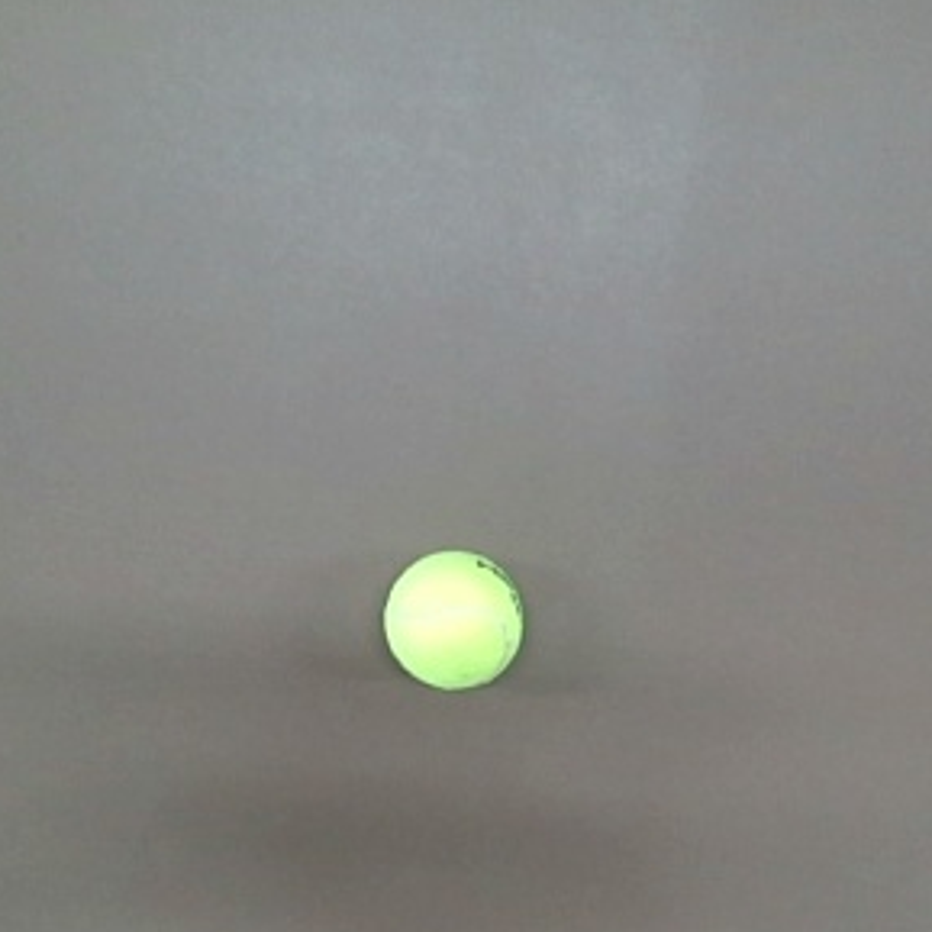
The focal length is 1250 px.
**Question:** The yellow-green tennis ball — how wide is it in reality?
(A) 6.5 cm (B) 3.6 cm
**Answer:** A

